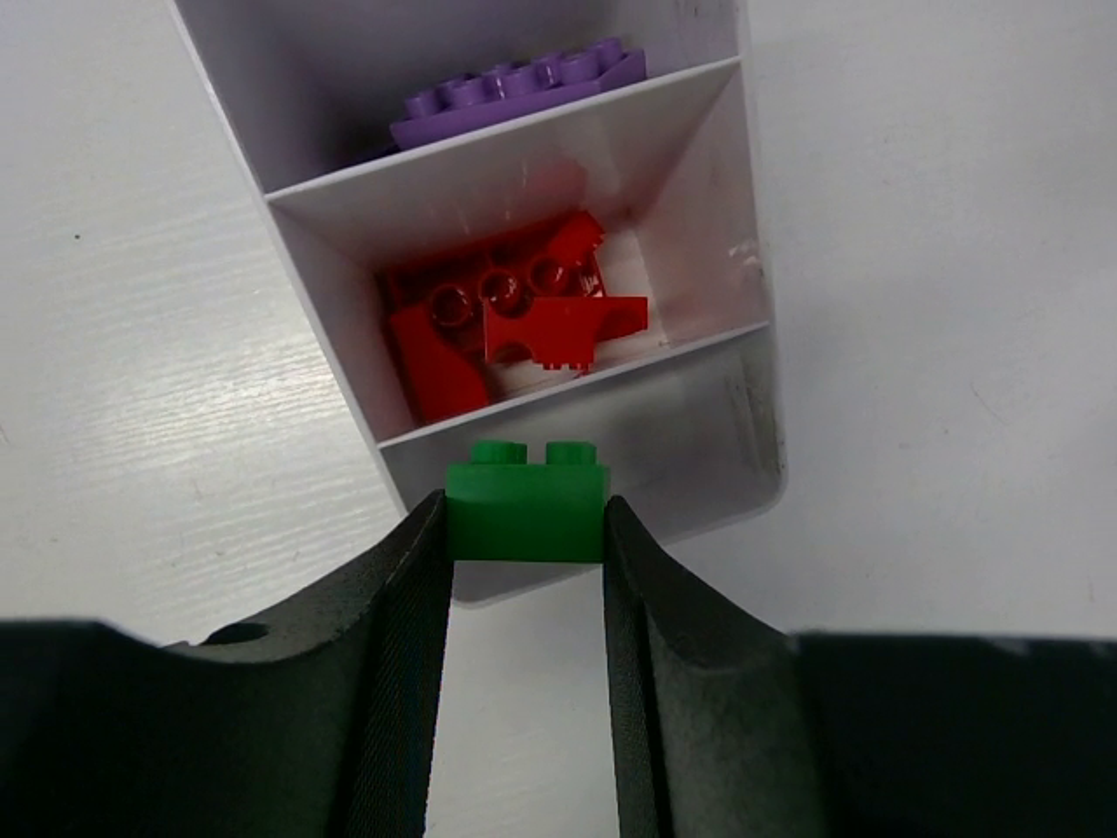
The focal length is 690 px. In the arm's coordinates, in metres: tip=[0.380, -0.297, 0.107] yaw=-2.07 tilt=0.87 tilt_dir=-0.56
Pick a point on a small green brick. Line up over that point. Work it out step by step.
Small green brick: at (526, 507)
Going straight down, the gripper lands at: (528, 504)
Error right in the picture ≈ -0.001 m
Error up in the picture ≈ 0.002 m
Picture right, in the arm's axes = (cos(yaw), sin(yaw)) = (cos(-2.07), sin(-2.07)) = (-0.479, -0.878)
Picture up, in the arm's axes = (-sin(yaw), cos(yaw)) = (0.878, -0.479)
Move = error right × picture right + error up × picture up = -0.001 × (-0.479, -0.878) + 0.002 × (0.878, -0.479) = (0.002, 0.000) m
Target = tip + move = (0.380, -0.297) + (0.002, 0.000) = (0.382, -0.297) m
Length of the move = √(0.002² + 0.000²) = 0.002 m
Lined up before moving (within 0.02 m)? 0.002 < 0.02, so yes
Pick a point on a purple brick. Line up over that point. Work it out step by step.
Purple brick: at (515, 96)
Going straight down, the gripper lands at: (528, 504)
Error right in the picture ≈ -0.004 m
Error up in the picture ≈ 0.097 m
Picture right, in the arm's axes = (cos(yaw), sin(yaw)) = (cos(-2.07), sin(-2.07)) = (-0.479, -0.878)
Picture up, in the arm's axes = (-sin(yaw), cos(yaw)) = (0.878, -0.479)
Move = error right × picture right + error up × picture up = -0.004 × (-0.479, -0.878) + 0.097 × (0.878, -0.479) = (0.087, -0.043) m
Target = tip + move = (0.380, -0.297) + (0.087, -0.043) = (0.467, -0.340) m
Length of the move = √(0.087² + (-0.043)²) = 0.097 m
Lined up before moving (within 0.02 m)? 0.097 ≥ 0.02, so no
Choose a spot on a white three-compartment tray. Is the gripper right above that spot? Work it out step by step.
White three-compartment tray: at (754, 358)
Going straight down, the gripper lands at: (528, 504)
Error right in the picture ≈ 0.053 m
Error up in the picture ≈ 0.034 m
Picture right, in the arm's axes = (cos(yaw), sin(yaw)) = (cos(-2.07), sin(-2.07)) = (-0.479, -0.878)
Picture up, in the arm's axes = (-sin(yaw), cos(yaw)) = (0.878, -0.479)
Move = error right × picture right + error up × picture up = 0.053 × (-0.479, -0.878) + 0.034 × (0.878, -0.479) = (0.004, -0.063) m
Target = tip + move = (0.380, -0.297) + (0.004, -0.063) = (0.384, -0.360) m
Length of the move = √(0.004² + (-0.063)²) = 0.063 m
Lined up (within 0.02 m)? 0.063 ≥ 0.02, so no
